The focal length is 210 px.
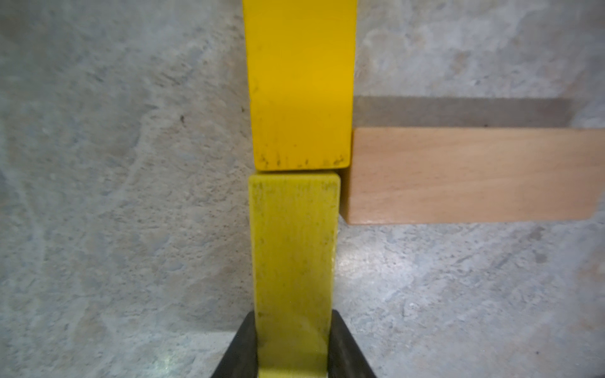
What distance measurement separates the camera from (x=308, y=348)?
0.077 meters

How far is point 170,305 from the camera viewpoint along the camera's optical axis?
8.7cm

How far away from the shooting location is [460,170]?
0.219 ft

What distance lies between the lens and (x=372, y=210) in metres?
0.068

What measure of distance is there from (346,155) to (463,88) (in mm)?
49

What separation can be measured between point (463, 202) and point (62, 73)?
0.426ft

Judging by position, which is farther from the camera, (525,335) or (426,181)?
(525,335)

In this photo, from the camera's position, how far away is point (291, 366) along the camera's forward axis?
0.079 m

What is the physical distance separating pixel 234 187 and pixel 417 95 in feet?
0.228

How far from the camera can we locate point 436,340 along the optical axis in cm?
10.0

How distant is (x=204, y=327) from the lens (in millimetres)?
90

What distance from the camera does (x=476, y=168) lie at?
0.067 m

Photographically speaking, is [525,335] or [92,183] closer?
[92,183]

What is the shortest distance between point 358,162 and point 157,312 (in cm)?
9.7

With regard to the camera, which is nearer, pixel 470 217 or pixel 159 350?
pixel 470 217

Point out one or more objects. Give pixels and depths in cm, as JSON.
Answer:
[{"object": "yellow bar", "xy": [293, 244], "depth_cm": 6.7}]

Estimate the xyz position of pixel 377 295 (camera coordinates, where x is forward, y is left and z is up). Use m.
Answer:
(0.092, -0.037, -0.040)

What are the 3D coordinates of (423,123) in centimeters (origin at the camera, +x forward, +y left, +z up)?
(7.3, -4.5, 2.4)
